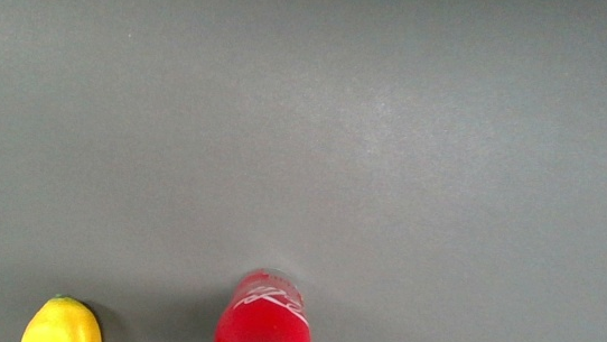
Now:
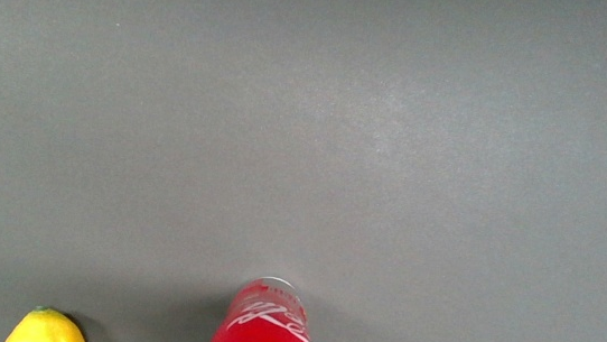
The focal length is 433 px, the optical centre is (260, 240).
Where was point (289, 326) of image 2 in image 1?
[288, 306]
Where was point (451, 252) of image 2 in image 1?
[436, 245]
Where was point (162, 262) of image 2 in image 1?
[171, 254]
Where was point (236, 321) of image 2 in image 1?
[242, 301]
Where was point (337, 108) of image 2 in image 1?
[331, 112]
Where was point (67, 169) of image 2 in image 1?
[83, 169]
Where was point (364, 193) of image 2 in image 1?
[356, 190]
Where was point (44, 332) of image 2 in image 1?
[63, 317]
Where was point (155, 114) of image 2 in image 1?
[164, 118]
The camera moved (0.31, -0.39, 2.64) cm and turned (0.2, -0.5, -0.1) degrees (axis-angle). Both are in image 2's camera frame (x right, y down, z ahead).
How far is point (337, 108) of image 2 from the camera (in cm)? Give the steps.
Match in image 1: (331, 112)
Lens distortion: small
With the camera's turn undone = (331, 112) rotated by (-0.2, 0.5, 0.1) degrees = (335, 114)
Parallax in y = 114 - 108 = 6 px, too small to triangulate
Estimated depth ~ 28.8 cm
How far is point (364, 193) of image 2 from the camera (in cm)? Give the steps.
Match in image 1: (356, 190)
Lens distortion: small
With the camera's turn undone = (356, 190) rotated by (-0.2, 0.5, 0.1) degrees = (360, 192)
Parallax in x = 360 - 364 = -4 px, too small to triangulate
Estimated depth ~ 29.2 cm
